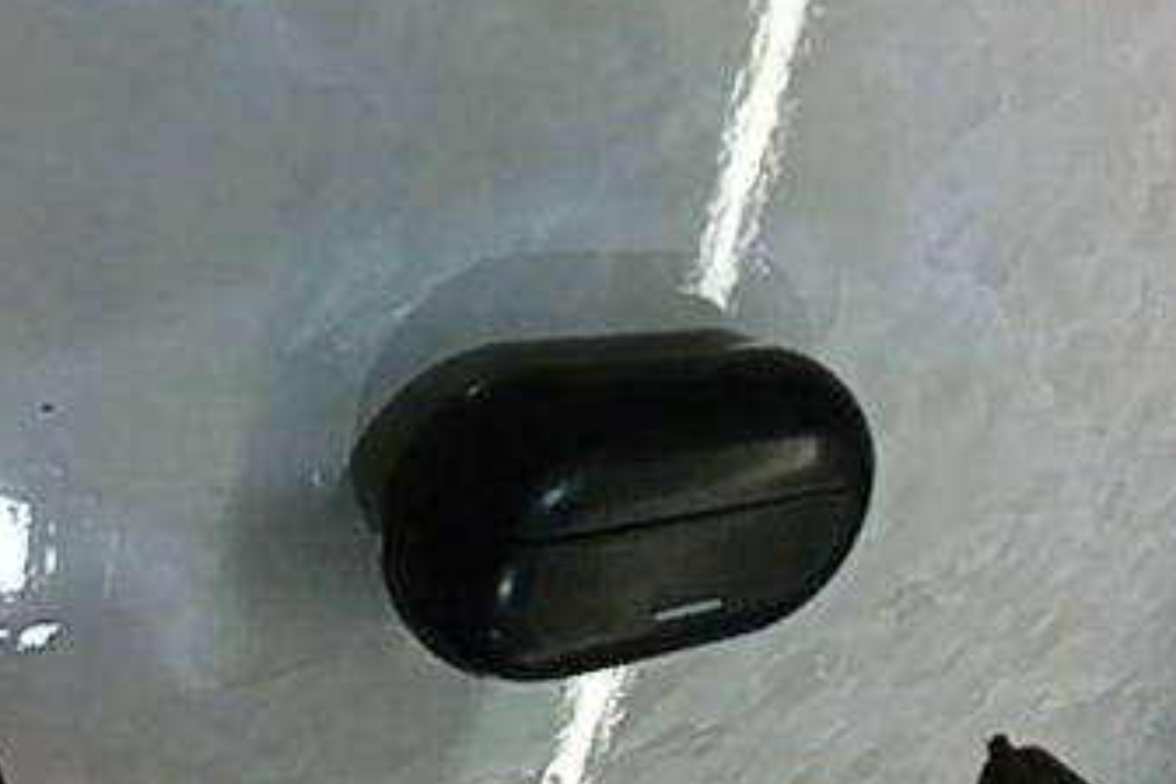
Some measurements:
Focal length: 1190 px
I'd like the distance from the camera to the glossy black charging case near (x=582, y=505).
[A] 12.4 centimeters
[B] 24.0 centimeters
[A] 12.4 centimeters
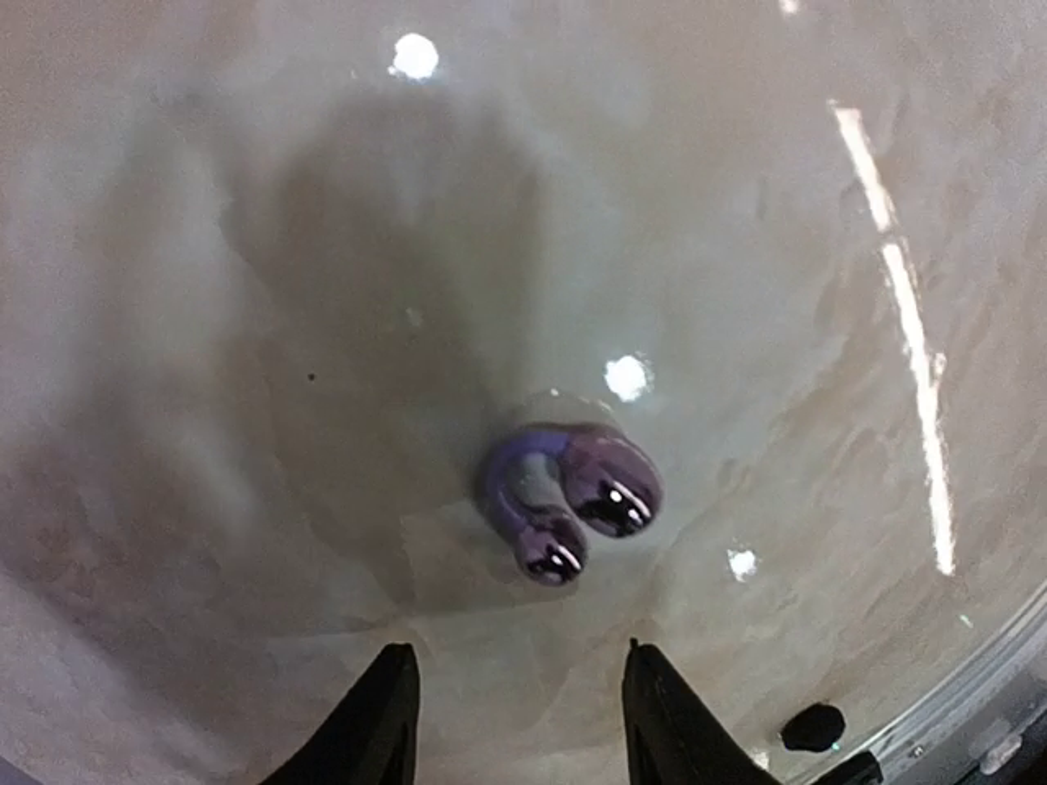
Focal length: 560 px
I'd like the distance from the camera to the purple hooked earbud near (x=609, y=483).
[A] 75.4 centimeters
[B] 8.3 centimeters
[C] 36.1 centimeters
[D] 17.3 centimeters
[B] 8.3 centimeters
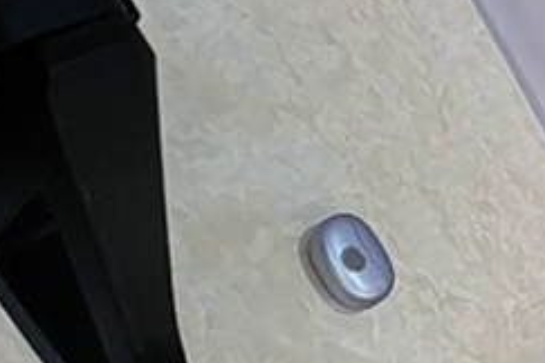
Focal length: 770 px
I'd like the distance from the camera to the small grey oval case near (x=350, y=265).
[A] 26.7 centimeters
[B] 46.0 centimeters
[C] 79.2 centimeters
[B] 46.0 centimeters
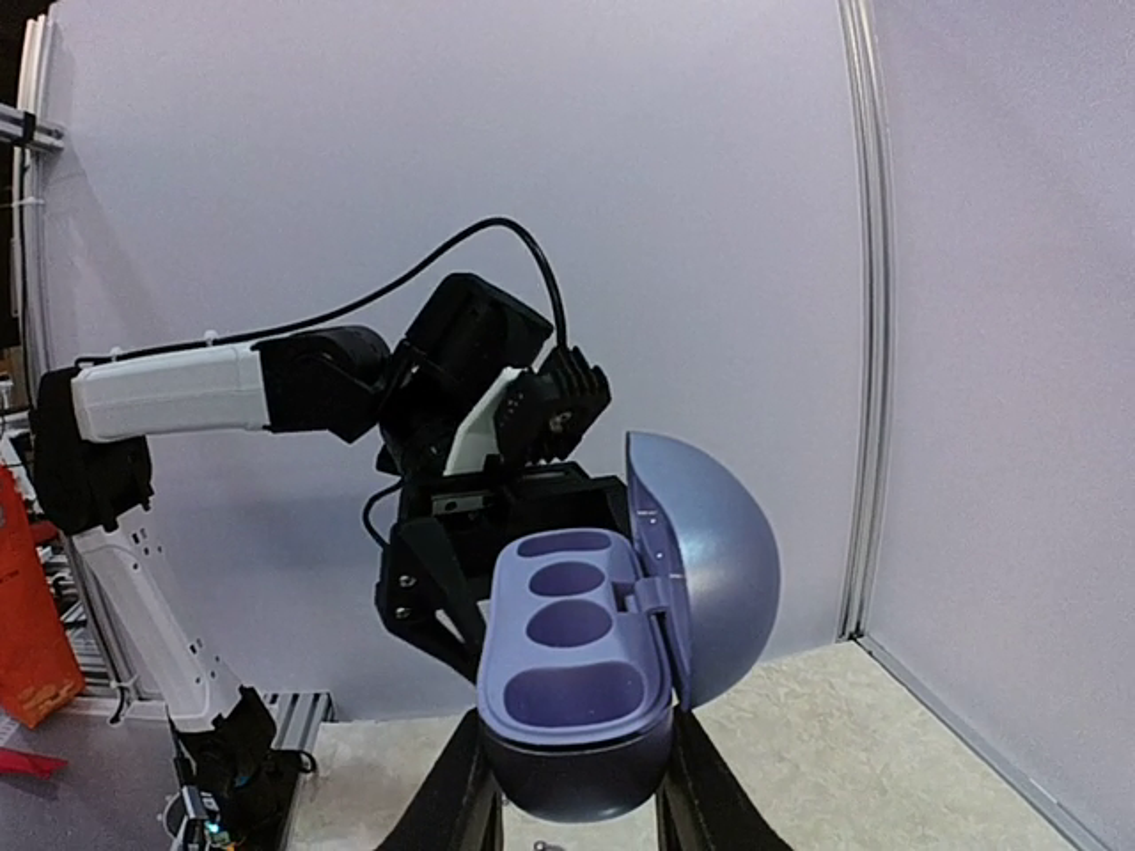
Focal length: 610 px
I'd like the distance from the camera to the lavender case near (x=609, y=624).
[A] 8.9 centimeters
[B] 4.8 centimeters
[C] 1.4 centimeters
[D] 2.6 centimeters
[A] 8.9 centimeters
